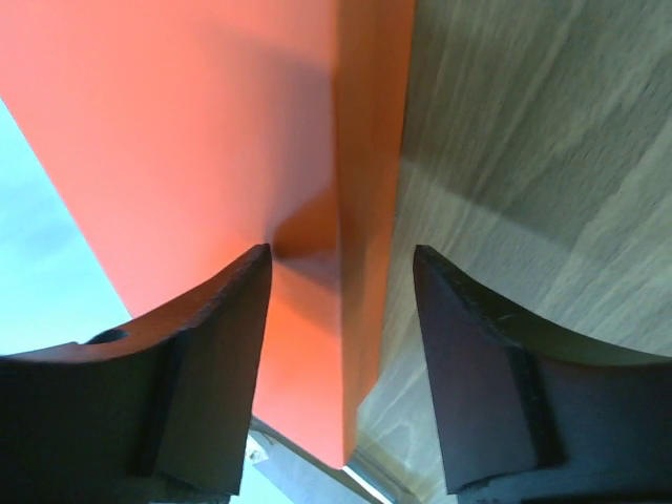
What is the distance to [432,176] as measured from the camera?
6.27 inches

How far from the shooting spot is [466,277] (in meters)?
0.111

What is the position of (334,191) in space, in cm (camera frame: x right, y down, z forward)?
(-0.2, -1.8, 11.7)

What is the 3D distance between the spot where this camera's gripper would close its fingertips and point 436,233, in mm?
54

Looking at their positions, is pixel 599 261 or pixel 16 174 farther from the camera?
pixel 16 174

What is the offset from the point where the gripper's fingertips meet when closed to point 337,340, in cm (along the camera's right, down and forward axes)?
(0.0, 1.8, 1.7)

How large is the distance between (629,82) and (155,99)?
142 mm

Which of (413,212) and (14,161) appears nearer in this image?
(413,212)

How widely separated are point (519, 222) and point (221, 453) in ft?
0.397

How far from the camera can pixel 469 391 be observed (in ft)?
0.309

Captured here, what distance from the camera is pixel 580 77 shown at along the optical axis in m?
0.112

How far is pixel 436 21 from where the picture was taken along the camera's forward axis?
0.421ft

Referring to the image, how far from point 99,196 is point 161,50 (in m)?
0.122

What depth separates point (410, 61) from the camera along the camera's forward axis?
139 millimetres

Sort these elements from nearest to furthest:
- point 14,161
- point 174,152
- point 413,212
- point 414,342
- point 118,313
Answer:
1. point 174,152
2. point 413,212
3. point 414,342
4. point 14,161
5. point 118,313

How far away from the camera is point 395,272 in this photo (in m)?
0.201

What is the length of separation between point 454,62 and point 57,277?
1.950ft

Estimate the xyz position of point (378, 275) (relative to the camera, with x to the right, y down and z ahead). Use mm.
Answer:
(17, 10, 189)

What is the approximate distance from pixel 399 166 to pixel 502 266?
0.186ft

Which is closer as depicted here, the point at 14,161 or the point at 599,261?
the point at 599,261

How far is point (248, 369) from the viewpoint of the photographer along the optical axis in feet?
0.431

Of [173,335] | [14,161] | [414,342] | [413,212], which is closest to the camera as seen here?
[173,335]

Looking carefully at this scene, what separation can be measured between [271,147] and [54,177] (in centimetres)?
18.7

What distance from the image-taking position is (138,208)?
0.195 m

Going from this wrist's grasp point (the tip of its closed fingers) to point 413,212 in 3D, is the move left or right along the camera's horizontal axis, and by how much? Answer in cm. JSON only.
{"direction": "right", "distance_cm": 3.2}

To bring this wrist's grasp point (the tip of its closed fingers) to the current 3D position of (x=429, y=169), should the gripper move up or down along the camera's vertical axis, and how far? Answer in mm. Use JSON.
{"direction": "up", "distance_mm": 49}

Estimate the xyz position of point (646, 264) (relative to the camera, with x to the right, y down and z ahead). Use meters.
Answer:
(0.095, 0.003, 0.127)
